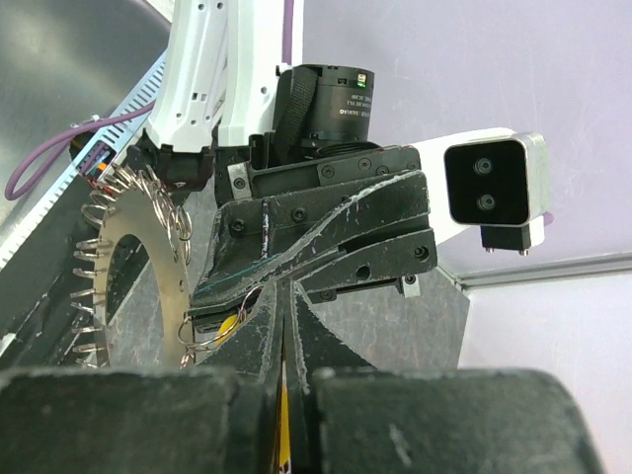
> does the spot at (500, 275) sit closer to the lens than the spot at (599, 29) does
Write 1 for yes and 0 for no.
0
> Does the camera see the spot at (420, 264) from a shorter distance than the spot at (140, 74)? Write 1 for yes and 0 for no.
1
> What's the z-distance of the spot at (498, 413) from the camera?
Roughly 3.3 centimetres.
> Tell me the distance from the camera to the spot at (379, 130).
79.5 centimetres.
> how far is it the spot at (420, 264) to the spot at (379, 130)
Around 62.8 centimetres.
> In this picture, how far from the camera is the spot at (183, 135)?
Somewhere near 45.7 centimetres.
